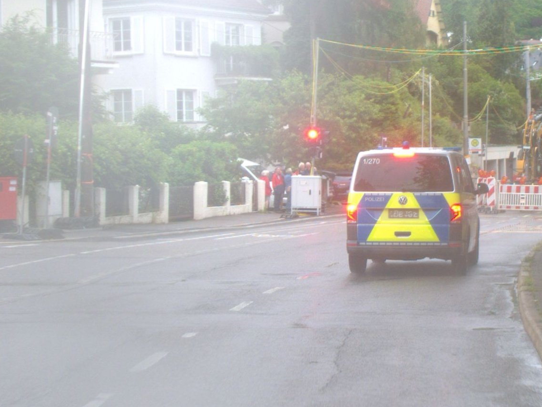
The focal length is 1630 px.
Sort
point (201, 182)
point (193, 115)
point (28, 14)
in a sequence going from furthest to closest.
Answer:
point (193, 115)
point (28, 14)
point (201, 182)

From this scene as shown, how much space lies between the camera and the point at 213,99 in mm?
71029

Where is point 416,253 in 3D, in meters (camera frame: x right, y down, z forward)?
(2.18, 0.75, 24.48)

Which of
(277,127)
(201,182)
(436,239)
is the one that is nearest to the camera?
(436,239)

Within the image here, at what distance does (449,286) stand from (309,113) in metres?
39.3

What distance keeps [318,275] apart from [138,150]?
20174 mm

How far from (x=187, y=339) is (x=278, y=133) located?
1844 inches

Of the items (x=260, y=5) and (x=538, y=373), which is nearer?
(x=538, y=373)

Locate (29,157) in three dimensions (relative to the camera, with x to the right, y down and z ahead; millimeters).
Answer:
(-5645, -1063, 38131)

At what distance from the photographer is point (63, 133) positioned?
40.0 m

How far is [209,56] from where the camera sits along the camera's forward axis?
70.8 m

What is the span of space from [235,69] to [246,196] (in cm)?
1966

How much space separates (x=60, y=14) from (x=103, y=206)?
16.1 meters

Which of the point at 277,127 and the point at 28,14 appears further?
the point at 277,127

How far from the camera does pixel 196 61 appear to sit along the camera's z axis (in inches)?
2760

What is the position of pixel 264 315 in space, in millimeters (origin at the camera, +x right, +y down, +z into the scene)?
(-69, 1221, 17976)

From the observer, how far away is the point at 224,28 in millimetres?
71704

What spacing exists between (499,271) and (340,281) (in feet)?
11.3

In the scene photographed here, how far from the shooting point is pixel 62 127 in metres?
39.9

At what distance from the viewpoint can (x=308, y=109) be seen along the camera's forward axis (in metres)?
61.8

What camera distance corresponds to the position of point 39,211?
38.2 m

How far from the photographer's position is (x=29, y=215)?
37.3m

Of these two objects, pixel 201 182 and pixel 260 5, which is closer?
pixel 201 182
